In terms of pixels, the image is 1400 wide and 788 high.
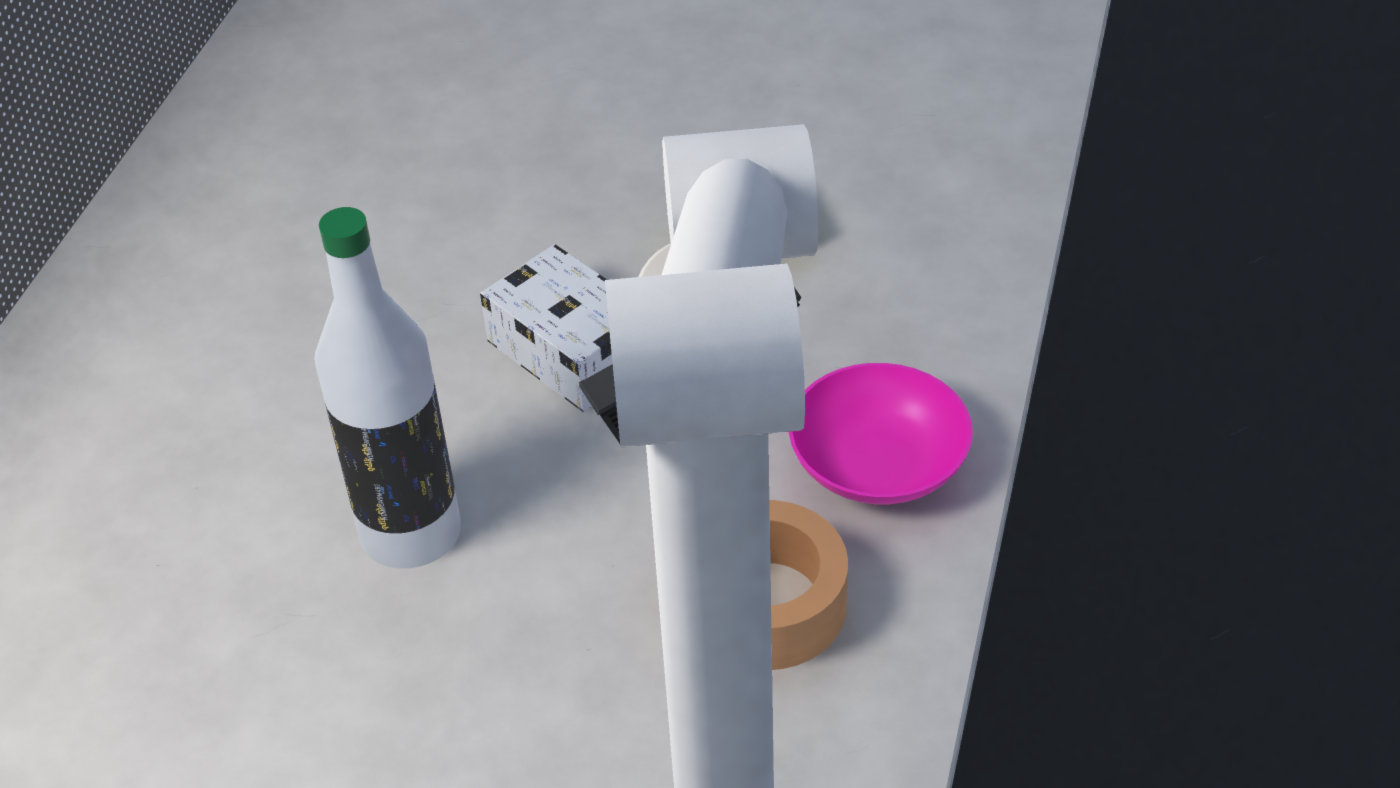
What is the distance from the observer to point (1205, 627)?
2256mm

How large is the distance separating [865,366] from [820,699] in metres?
0.29

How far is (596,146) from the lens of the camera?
1.75 m

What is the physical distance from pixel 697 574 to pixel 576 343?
79.1 centimetres

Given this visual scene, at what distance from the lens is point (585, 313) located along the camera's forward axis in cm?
151.6

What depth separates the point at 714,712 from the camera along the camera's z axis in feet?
2.54

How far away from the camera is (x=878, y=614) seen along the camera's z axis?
1371 millimetres

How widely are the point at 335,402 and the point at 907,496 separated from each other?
1.354 feet

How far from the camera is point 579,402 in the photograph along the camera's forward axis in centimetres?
151.3

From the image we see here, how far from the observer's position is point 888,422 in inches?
58.80

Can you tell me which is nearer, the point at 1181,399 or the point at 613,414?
the point at 613,414

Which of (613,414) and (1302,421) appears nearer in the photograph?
(613,414)

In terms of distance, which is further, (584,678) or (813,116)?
(813,116)

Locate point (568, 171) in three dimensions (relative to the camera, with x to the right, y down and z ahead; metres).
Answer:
(-0.117, -0.198, 1.725)

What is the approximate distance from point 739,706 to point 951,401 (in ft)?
2.38

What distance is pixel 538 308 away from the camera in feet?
4.99

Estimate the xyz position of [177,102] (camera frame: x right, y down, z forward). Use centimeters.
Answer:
(-49.0, -27.3, 181.5)
